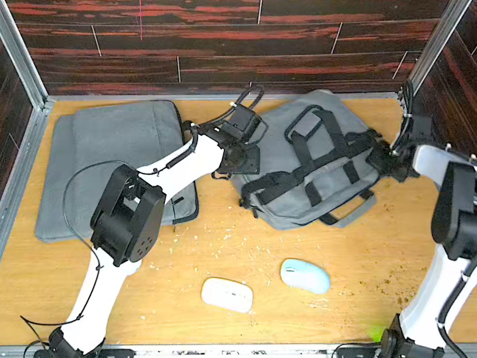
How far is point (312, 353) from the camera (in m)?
0.78
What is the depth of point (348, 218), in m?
0.95
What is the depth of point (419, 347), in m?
0.64
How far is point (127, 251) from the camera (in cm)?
56.8
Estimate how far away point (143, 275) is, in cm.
87.0
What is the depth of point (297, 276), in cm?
85.5
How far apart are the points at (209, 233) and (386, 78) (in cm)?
75.7
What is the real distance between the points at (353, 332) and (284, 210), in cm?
28.7
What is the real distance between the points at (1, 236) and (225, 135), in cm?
64.2
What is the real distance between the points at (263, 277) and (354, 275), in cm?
21.0
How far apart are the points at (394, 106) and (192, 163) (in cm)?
84.5
